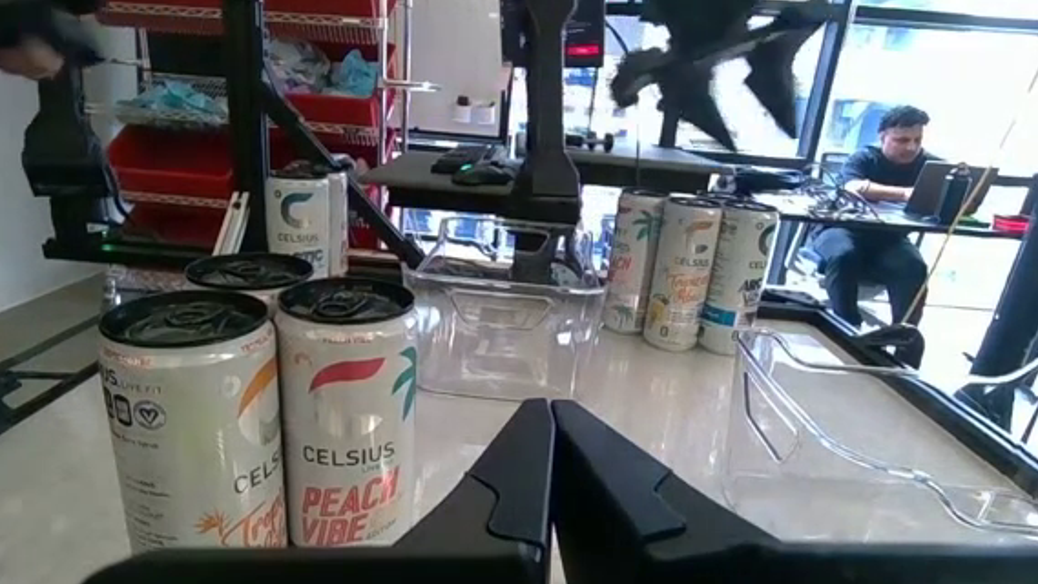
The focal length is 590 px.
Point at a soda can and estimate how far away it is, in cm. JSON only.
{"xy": [690, 236], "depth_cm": 61.4}
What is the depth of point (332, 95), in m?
3.184
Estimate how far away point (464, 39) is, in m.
3.465
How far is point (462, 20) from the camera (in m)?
3.433
